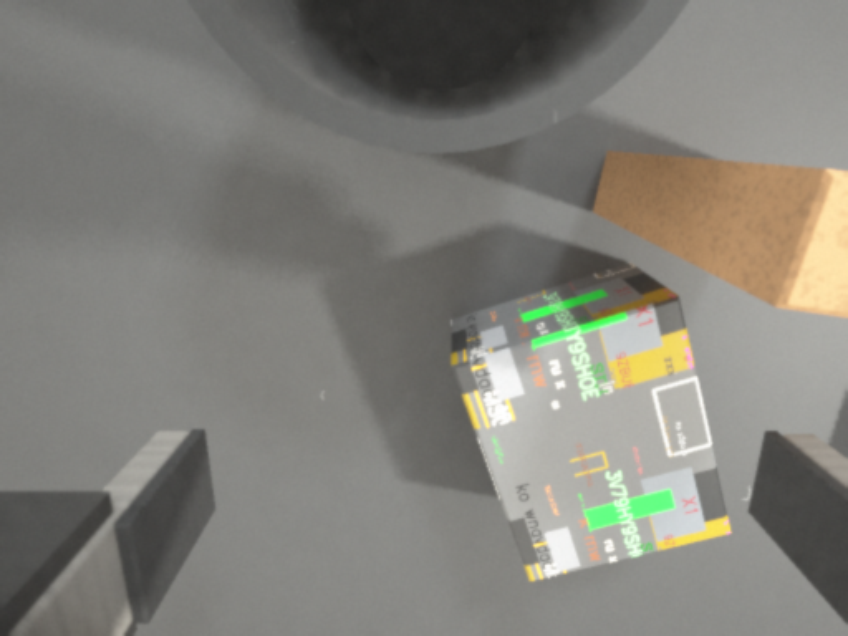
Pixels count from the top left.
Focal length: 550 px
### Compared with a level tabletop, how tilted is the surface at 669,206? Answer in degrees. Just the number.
90

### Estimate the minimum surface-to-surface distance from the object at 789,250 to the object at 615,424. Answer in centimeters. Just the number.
1.3

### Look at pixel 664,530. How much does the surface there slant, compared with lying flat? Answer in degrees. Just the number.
0

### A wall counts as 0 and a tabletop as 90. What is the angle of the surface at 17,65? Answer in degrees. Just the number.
90

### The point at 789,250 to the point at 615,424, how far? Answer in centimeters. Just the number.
7.8

